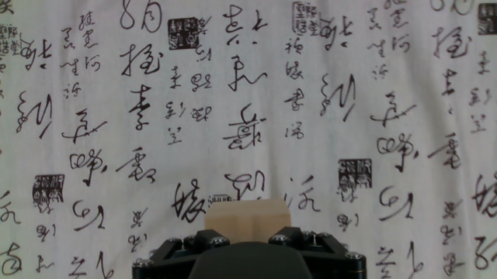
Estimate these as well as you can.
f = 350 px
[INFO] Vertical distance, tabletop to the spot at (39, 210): 0.0 centimeters
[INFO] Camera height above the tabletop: 34.0 centimeters
